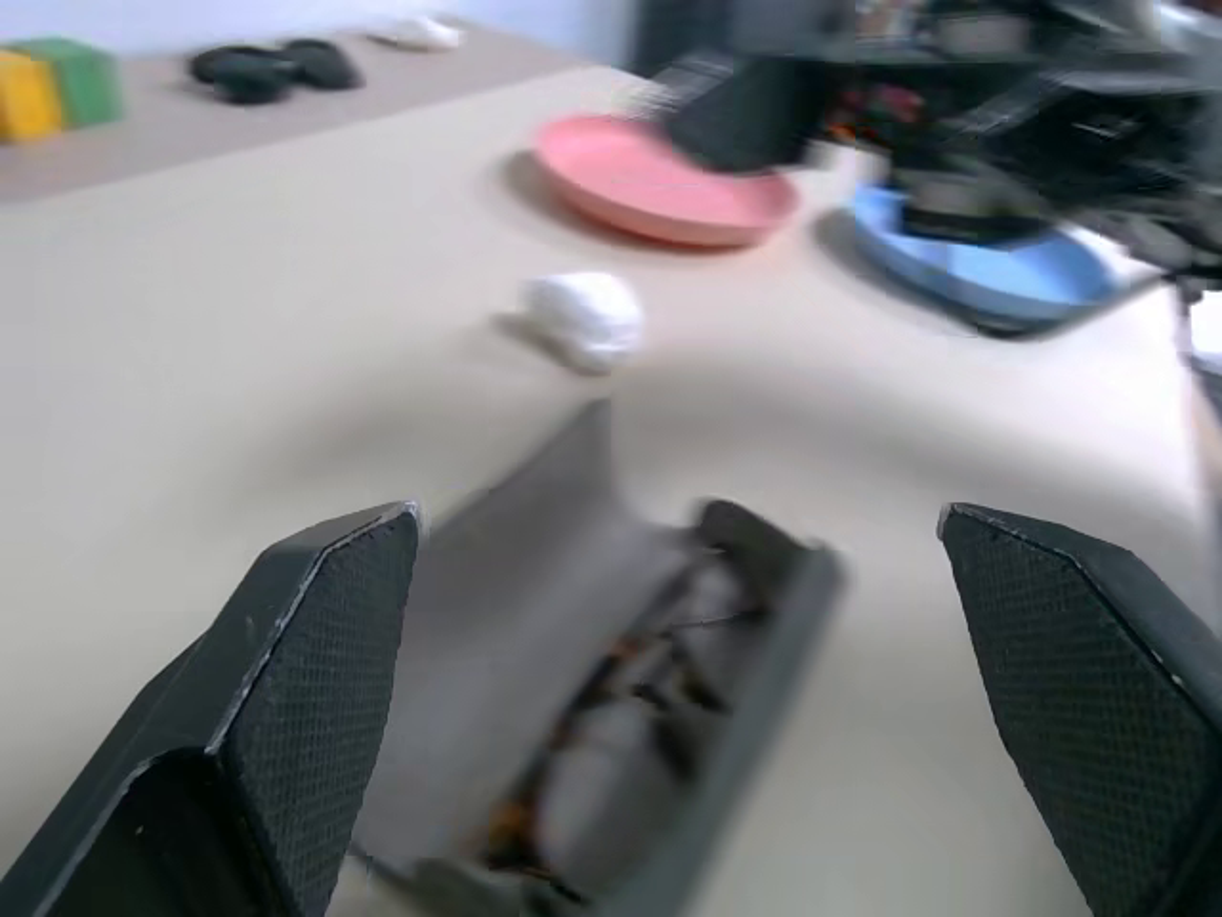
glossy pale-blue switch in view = false
